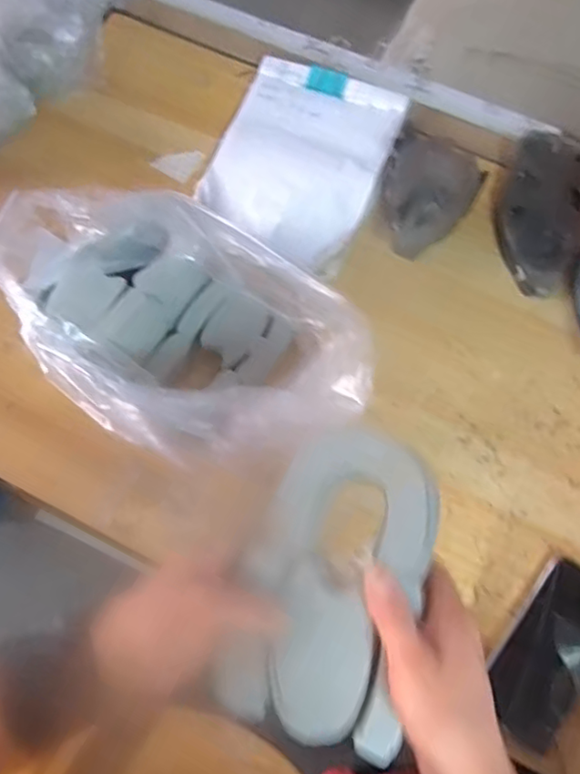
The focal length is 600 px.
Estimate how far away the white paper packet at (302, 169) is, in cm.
72.6
